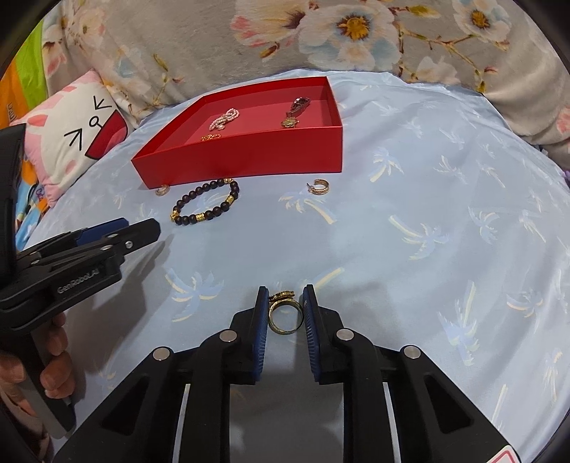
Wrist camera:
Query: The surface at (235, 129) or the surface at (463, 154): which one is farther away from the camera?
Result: The surface at (235, 129).
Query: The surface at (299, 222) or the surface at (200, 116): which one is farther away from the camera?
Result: The surface at (200, 116).
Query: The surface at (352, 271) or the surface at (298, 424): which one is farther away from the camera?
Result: The surface at (352, 271).
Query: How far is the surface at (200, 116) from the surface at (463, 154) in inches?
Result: 17 in.
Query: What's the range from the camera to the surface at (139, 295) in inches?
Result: 6 in.
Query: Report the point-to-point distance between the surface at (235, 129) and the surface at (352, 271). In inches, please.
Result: 11 in.
